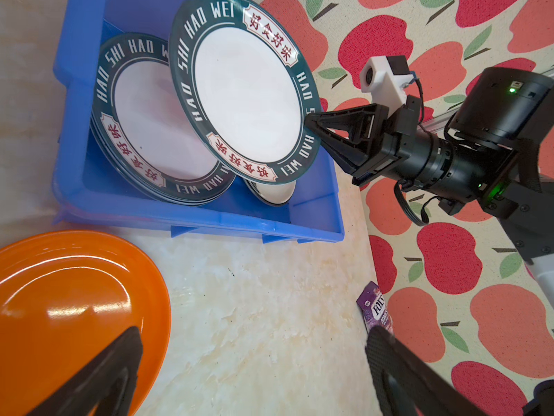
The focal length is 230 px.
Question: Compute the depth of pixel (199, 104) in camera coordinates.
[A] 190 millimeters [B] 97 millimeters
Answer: A

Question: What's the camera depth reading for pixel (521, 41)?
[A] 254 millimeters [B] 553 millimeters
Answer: B

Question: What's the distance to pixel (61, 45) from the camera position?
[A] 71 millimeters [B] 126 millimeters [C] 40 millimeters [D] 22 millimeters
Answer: B

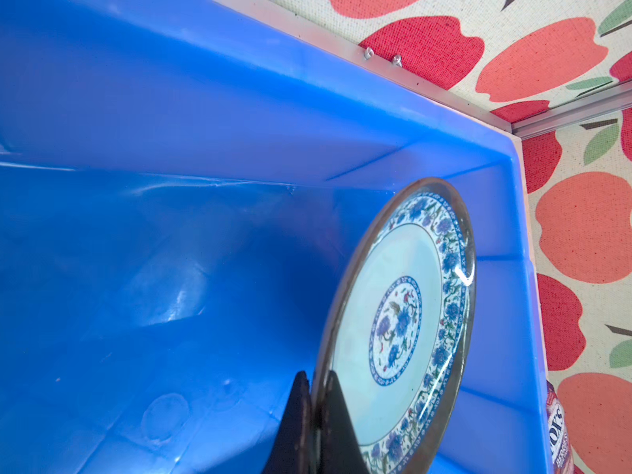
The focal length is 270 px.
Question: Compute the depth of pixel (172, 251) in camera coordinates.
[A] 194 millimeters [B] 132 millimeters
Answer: B

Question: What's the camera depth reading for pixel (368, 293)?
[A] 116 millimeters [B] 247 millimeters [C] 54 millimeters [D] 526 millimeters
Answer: A

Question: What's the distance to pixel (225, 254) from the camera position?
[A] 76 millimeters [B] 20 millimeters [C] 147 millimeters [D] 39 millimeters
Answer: C

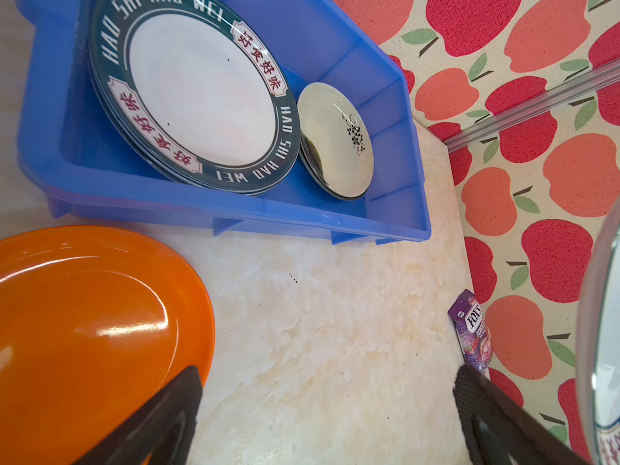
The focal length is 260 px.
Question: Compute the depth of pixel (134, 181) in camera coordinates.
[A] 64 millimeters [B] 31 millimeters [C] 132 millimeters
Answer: C

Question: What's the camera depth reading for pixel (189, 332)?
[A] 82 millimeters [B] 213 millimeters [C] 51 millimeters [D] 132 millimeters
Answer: B

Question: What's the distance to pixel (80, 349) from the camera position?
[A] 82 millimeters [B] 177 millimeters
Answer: B

